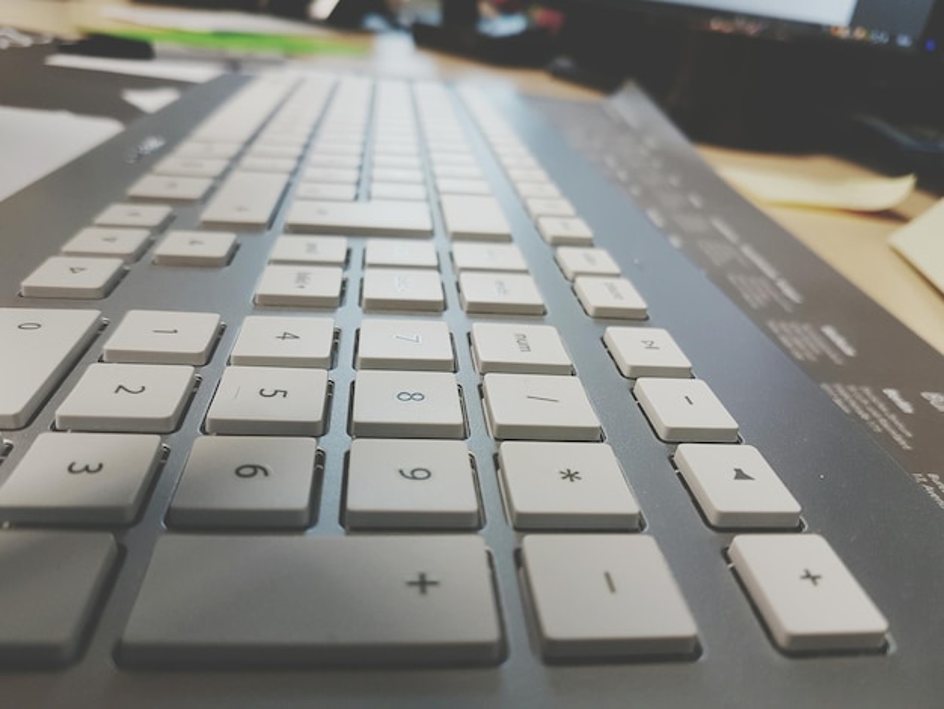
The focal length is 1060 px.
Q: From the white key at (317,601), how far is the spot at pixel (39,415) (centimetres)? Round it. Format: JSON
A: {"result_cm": 4}
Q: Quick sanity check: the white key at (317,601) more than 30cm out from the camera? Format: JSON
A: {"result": false}
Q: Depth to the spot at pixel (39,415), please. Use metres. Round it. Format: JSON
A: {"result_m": 0.12}
